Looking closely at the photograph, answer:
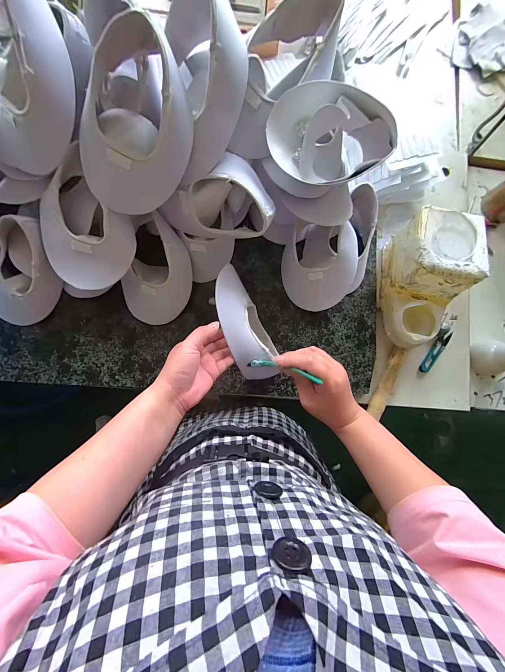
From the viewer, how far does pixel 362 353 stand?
49.9 centimetres

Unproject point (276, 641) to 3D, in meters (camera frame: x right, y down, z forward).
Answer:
(0.013, 0.160, 0.142)

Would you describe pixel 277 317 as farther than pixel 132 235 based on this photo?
Yes

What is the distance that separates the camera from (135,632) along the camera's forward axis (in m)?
0.131

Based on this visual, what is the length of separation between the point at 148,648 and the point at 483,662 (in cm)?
17.6

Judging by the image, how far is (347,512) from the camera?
22.7cm

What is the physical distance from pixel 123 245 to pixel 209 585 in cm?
39.3

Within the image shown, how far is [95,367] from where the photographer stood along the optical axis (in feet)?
1.541

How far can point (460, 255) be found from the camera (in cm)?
41.3

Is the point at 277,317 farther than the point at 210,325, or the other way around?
the point at 277,317

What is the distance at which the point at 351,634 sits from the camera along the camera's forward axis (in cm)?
14.5

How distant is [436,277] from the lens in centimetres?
41.6

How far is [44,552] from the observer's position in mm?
235

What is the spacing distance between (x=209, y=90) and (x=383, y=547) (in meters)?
0.468

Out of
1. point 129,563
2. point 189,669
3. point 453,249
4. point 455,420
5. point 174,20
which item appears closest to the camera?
point 189,669

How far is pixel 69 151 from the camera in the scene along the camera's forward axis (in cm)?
33.9

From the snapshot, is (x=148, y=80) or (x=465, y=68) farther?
(x=465, y=68)

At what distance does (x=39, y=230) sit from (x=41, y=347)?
195mm

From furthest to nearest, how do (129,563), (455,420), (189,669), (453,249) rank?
(455,420), (453,249), (129,563), (189,669)

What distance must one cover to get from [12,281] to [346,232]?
541mm

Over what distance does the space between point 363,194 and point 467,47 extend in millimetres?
491

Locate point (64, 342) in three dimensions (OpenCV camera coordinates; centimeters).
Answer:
(-32.5, 1.0, 46.9)

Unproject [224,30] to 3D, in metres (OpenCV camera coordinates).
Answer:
(-0.029, -0.321, 0.285)
